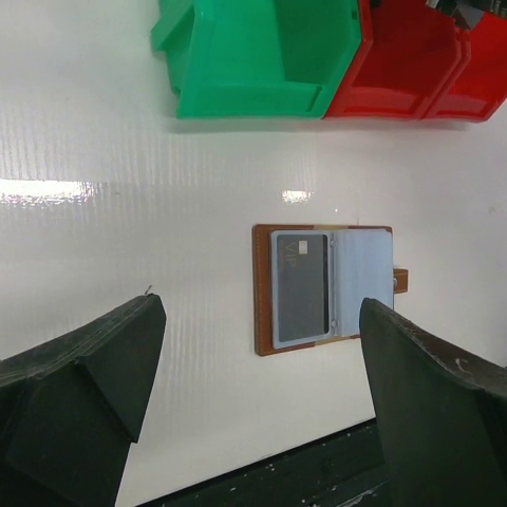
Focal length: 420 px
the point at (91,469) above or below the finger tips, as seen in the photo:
below
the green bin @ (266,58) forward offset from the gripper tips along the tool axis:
245 mm
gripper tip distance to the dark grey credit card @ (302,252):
193 mm
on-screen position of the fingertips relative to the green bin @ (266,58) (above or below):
below
